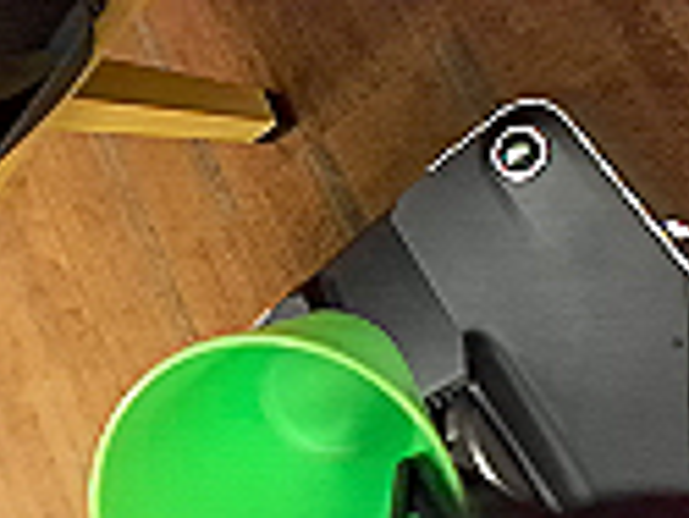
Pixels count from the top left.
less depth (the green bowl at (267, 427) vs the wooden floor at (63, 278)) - the green bowl
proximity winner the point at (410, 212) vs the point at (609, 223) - the point at (609, 223)
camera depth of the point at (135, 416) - 138 mm
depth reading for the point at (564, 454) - 479 mm
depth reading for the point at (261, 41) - 1010 mm
